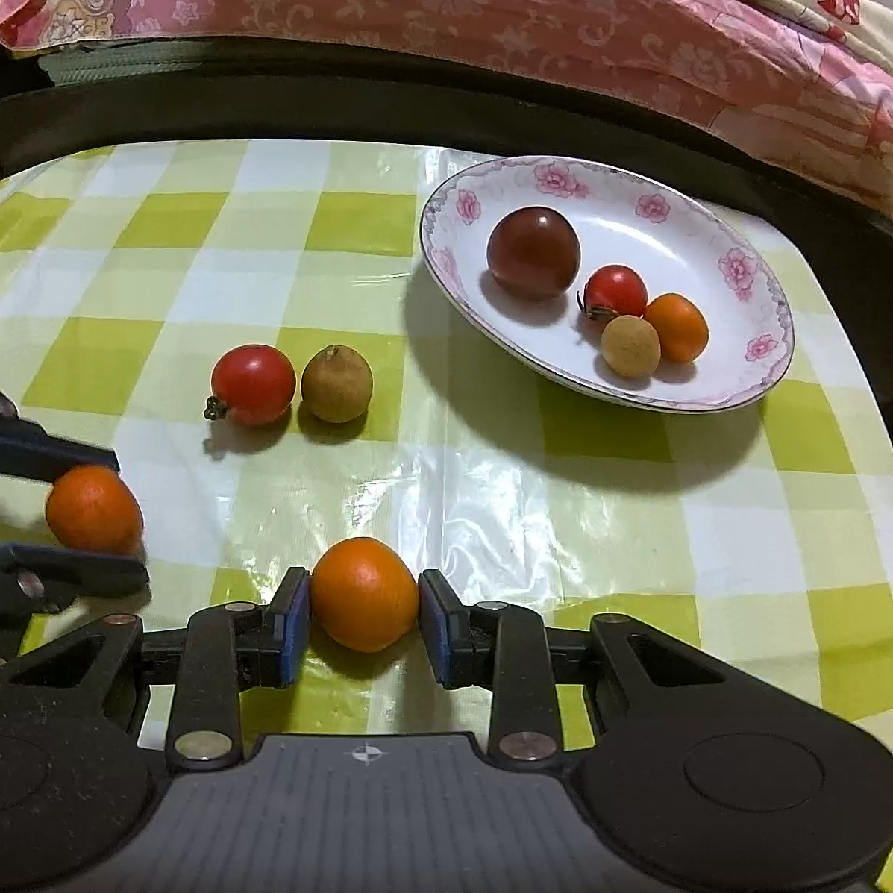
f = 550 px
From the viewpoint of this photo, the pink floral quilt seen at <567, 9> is 24.0 cm away.
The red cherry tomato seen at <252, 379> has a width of 3.1 cm.
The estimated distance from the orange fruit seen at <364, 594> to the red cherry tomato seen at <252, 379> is 9.2 cm.
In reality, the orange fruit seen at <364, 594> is 2.7 cm wide.
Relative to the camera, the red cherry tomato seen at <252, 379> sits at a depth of 19.1 cm.
